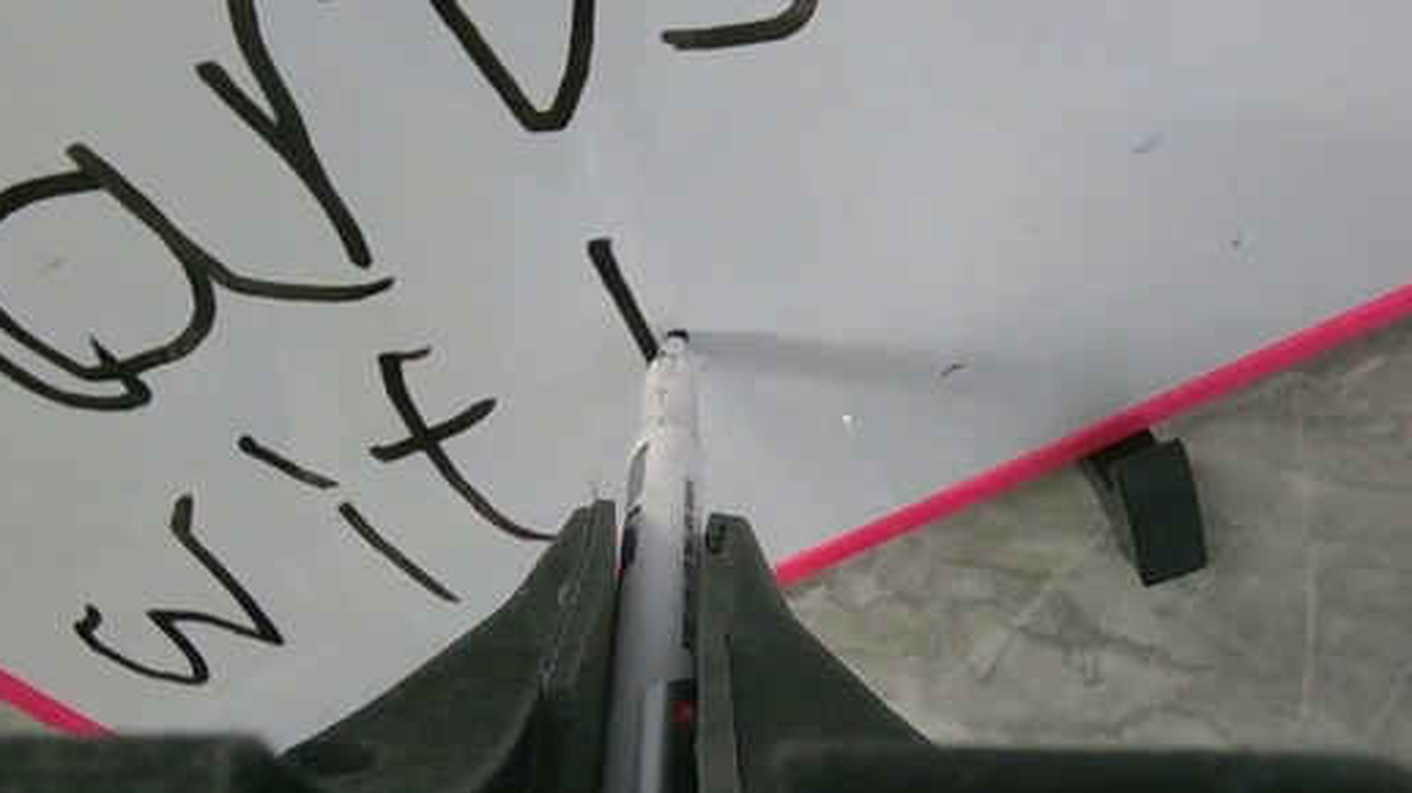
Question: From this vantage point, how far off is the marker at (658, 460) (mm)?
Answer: Its depth is about 155 millimetres.

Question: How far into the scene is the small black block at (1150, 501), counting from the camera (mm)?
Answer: Looks like 212 millimetres.

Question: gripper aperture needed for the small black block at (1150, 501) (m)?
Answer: 0.016 metres, roughly.

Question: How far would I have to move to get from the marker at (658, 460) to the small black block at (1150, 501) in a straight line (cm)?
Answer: About 10.4 centimetres.

